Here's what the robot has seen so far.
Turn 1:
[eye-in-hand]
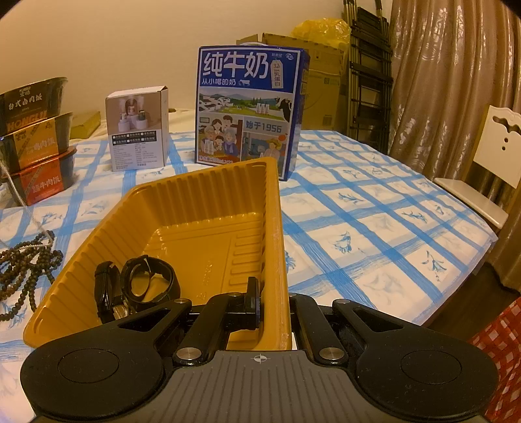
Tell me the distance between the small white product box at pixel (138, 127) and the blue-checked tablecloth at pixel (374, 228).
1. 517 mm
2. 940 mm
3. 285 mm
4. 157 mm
1. 517 mm
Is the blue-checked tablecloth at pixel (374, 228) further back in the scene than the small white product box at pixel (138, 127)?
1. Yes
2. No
2. No
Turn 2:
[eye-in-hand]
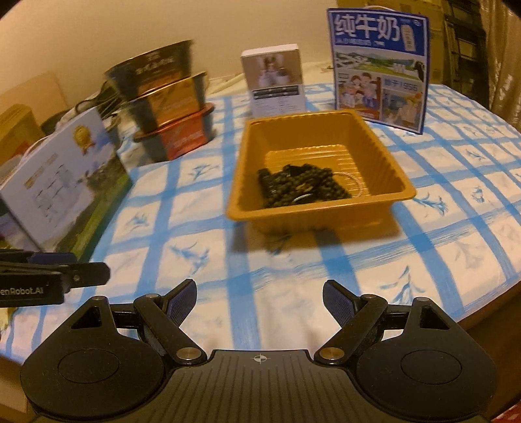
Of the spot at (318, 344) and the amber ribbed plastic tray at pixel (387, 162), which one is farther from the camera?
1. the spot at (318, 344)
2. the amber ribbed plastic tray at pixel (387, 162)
2. the amber ribbed plastic tray at pixel (387, 162)
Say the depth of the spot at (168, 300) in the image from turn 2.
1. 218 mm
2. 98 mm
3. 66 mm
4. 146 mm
2. 98 mm
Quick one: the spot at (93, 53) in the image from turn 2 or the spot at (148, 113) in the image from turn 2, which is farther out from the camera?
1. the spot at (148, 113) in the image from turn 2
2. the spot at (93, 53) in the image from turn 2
2. the spot at (93, 53) in the image from turn 2
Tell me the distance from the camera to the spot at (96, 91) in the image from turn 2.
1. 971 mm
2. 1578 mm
1. 971 mm
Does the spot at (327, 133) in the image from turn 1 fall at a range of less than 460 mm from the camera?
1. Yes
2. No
2. No
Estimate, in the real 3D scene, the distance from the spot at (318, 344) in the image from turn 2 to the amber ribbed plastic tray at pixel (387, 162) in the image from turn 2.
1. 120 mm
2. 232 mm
2. 232 mm
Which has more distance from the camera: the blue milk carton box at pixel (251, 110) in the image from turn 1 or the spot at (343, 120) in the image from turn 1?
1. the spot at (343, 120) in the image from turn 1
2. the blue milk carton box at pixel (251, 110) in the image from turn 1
1. the spot at (343, 120) in the image from turn 1
